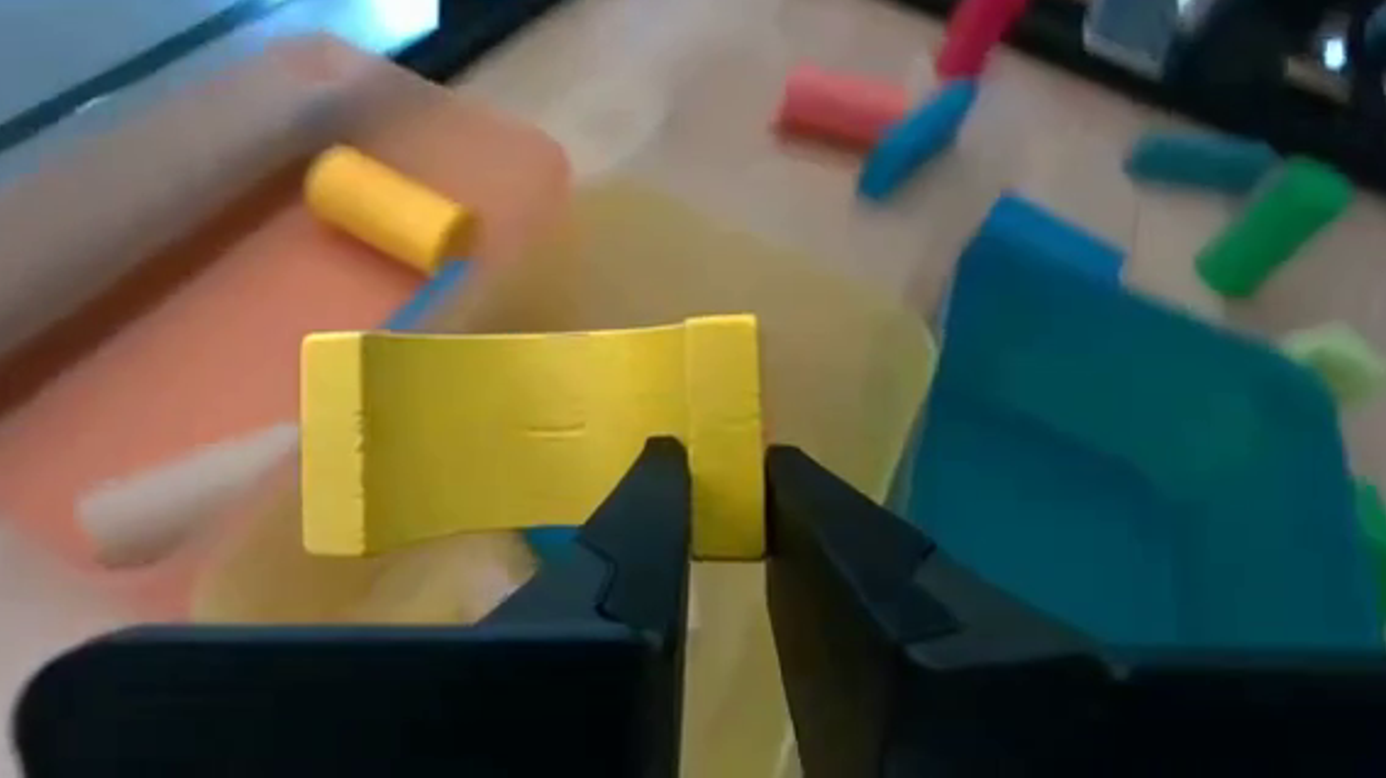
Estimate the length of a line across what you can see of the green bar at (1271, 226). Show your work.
True size ≈ 2.8 cm
Endpoints: (1250, 205), (1295, 250)
Size in pixels = √((1295 - 1250)² + (250 - 205)²) = 64 px
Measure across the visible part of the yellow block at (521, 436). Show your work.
True size ≈ 5.7 cm
Endpoints: (303, 436), (762, 436)
Size in pixels = 762 - 303 = 459 px
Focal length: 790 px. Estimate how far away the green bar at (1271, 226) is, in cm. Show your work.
Depth = focal length · true size / size in pixels = 790 · 2.8 / 64 = 34.6 cm
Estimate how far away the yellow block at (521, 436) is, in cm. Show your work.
Depth = focal length · true size / size in pixels = 790 · 5.7 / 459 = 9.8 cm
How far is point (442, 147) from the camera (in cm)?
29.4
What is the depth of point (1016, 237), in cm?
33.8
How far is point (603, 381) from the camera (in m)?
0.109
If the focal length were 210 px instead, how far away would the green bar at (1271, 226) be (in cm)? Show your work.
Depth = focal length · true size / size in pixels = 210 · 2.8 / 64 = 9.2 cm
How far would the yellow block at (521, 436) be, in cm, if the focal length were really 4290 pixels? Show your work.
Depth = focal length · true size / size in pixels = 4290 · 5.7 / 459 = 53.3 cm
